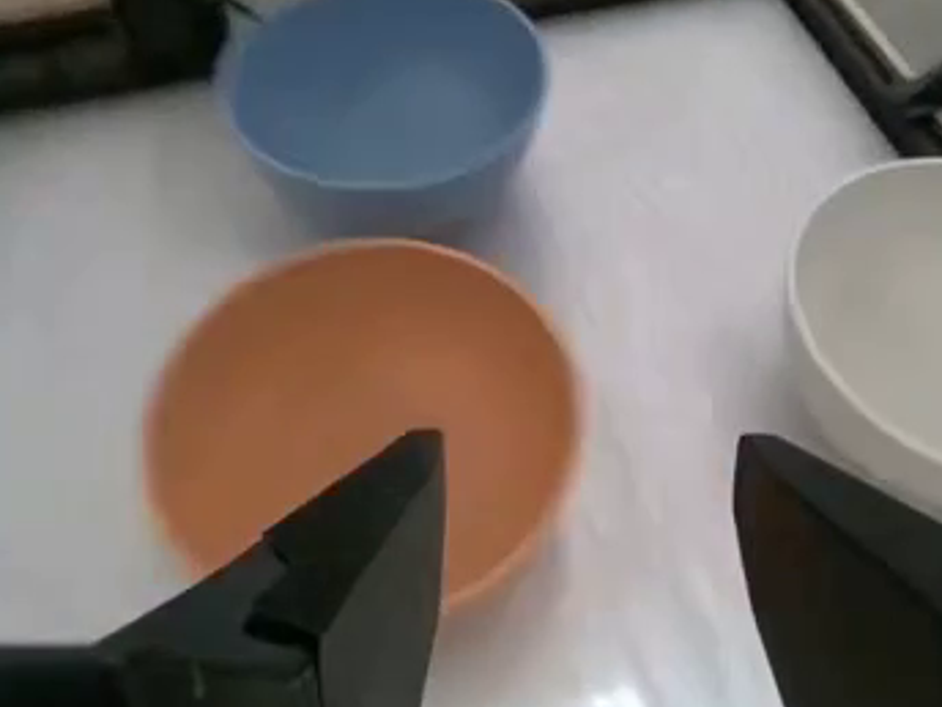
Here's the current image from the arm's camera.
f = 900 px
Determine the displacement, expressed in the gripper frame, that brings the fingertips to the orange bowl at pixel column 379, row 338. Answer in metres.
Left: 0.064 meters, then down: 0.079 meters, then forward: 0.248 meters
